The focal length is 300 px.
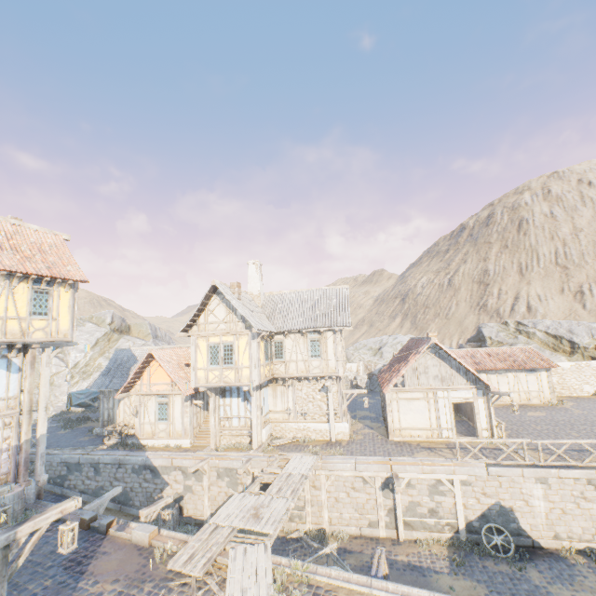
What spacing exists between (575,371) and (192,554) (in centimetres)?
3367

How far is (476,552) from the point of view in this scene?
42.5 feet

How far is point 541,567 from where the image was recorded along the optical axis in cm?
1208

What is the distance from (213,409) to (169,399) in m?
3.75

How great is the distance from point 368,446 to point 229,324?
35.4 ft

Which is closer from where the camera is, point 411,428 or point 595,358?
point 411,428

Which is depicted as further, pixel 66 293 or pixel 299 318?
pixel 299 318

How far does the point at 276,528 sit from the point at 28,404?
1201 cm

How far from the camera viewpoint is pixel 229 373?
17141mm

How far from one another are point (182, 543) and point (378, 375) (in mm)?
18031

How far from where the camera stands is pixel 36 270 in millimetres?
13469

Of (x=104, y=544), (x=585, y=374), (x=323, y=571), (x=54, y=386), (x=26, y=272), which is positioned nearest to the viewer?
(x=323, y=571)

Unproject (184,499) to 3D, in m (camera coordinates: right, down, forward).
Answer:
(-6.37, 11.35, 16.78)

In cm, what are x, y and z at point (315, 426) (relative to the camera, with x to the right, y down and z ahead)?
(111, 830, 1917)

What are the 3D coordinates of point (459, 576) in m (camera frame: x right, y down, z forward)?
(6.43, 11.09, 11.85)

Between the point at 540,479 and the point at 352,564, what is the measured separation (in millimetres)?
9272

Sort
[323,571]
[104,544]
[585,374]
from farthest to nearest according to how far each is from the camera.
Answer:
[585,374]
[104,544]
[323,571]

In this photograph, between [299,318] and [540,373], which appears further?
[540,373]

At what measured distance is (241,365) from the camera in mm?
17031

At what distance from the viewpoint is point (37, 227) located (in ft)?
51.2

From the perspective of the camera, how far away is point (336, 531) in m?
14.7

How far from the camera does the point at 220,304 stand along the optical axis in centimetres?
1777

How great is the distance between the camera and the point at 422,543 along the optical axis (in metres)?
13.8
